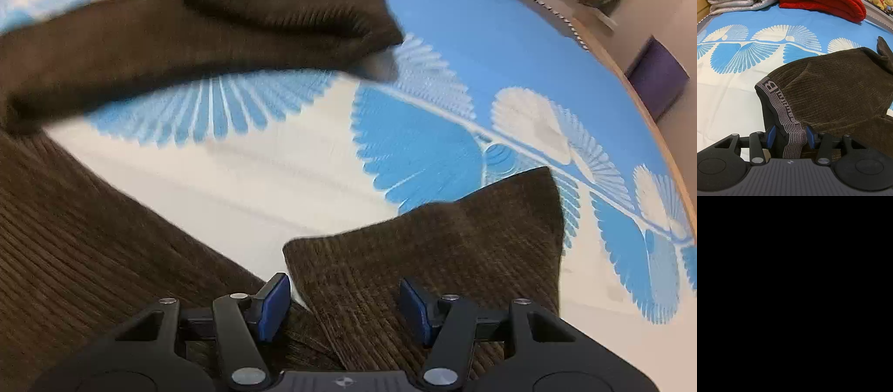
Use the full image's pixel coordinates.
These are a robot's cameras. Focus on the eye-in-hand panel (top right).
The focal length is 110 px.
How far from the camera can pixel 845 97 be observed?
0.918 ft

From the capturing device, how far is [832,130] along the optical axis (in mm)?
228

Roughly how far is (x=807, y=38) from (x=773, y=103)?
1.004 feet

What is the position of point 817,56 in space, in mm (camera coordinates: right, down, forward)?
(72, -132, 332)

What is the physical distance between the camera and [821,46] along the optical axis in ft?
1.260

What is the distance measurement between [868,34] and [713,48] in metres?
0.847

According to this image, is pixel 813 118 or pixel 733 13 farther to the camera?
pixel 733 13

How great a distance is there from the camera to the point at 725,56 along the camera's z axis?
0.332 meters

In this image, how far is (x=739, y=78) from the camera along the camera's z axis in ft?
0.956

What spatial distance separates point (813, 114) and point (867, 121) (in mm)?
154

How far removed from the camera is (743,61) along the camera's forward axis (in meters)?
0.321

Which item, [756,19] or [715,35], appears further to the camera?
[756,19]

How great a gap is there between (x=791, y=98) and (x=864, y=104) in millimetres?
208

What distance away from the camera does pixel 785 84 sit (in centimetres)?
26.7

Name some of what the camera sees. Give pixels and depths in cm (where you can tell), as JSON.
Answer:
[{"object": "red knit garment", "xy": [824, 7], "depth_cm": 51.6}, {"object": "folded grey quilt", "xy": [734, 6]}]

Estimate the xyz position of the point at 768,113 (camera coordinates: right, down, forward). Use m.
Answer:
(-0.057, 0.033, 0.240)

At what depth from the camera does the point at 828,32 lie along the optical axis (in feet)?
1.446

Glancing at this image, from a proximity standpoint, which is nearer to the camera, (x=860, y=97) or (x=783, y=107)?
(x=783, y=107)
